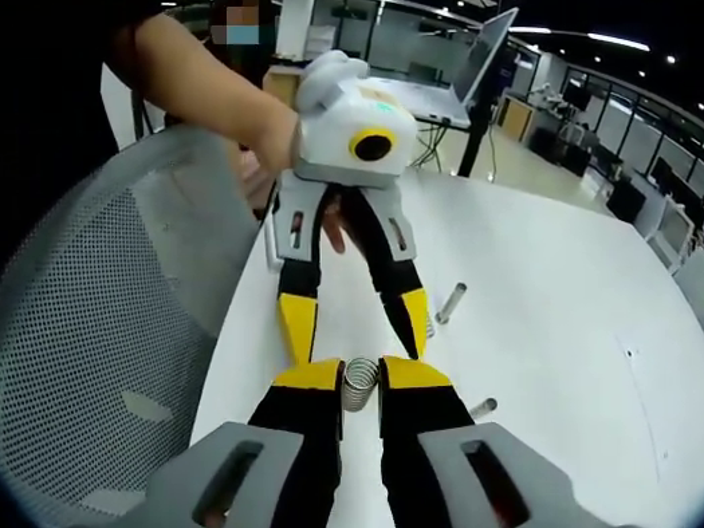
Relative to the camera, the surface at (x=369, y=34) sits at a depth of 393.4 cm.
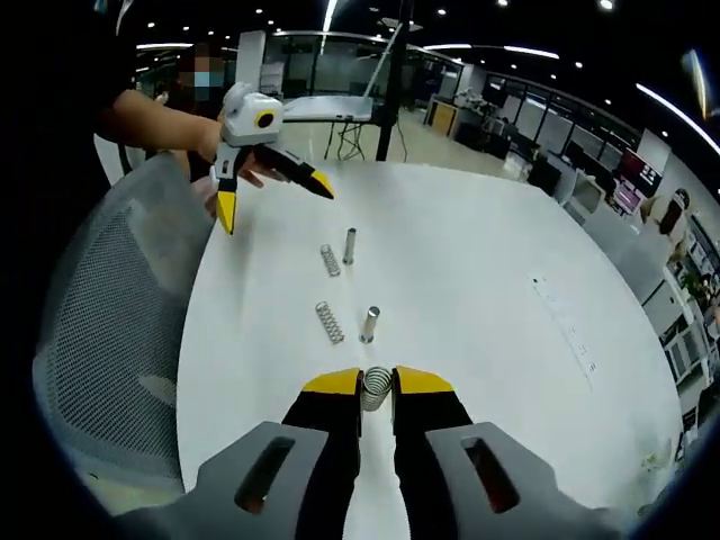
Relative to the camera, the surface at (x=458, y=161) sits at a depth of 322.9 cm.
